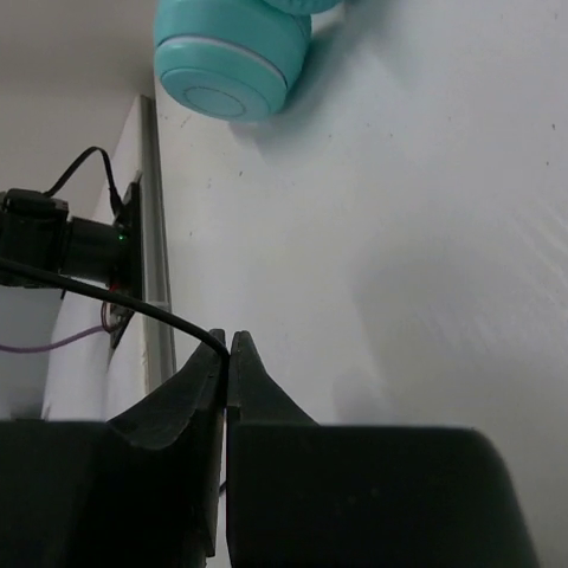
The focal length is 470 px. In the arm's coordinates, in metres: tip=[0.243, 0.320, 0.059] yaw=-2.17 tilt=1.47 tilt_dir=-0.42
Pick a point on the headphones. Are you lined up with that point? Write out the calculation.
Headphones: pixel (228, 58)
Where the gripper would land if lowered straight down: (341, 363)
Error right in the image ~ 0.003 m
Error up in the image ~ 0.130 m
Image right, in the arm's axes = (cos(yaw), sin(yaw)) = (cos(-2.17), sin(-2.17)) = (-0.564, -0.826)
Image up, in the arm's axes = (-sin(yaw), cos(yaw)) = (0.826, -0.564)
Move = error right * image right + error up * image up = 0.003 * (-0.564, -0.826) + 0.130 * (0.826, -0.564) = (0.106, -0.076) m
Target = tip + move = (0.243, 0.320) + (0.106, -0.076) = (0.349, 0.244) m
Length of the move = sqrt(0.106**2 + (-0.076)**2) = 0.130 m
Lined up (within 0.02 m)? 0.130 >= 0.02, so no
